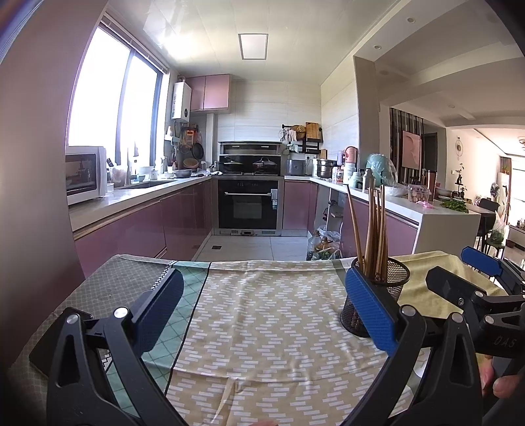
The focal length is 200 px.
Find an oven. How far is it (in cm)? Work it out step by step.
Position in the image: (248, 202)
Edge pixels: (216, 205), (282, 205)
Size in pixels = 282 − 216 = 66 px
True size ≈ 83.0 cm
Depth = focal length × true size ÷ size in pixels = 200 × 83.0 ÷ 66 = 251.5 cm
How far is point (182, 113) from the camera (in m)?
2.241
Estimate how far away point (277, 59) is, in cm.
193.7
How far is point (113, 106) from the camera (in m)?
1.206
